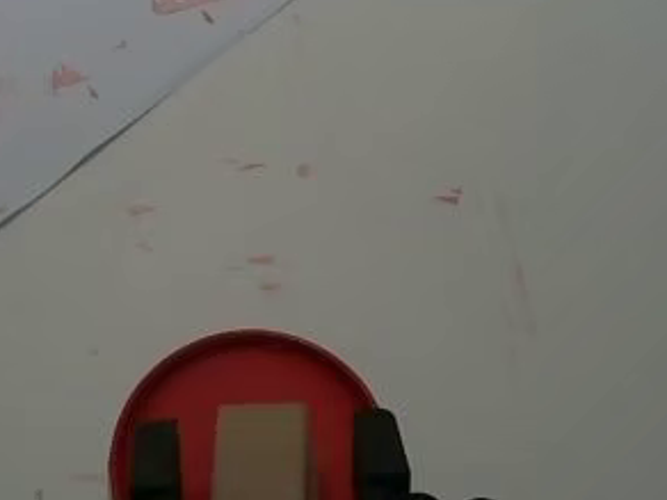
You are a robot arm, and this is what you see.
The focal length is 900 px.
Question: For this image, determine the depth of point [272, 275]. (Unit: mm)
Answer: 249

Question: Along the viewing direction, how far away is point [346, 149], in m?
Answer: 0.277

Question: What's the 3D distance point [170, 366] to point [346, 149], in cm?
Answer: 9.6

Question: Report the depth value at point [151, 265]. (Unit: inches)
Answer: 9.8

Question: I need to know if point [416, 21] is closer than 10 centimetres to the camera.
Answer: no

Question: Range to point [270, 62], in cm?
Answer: 29.7

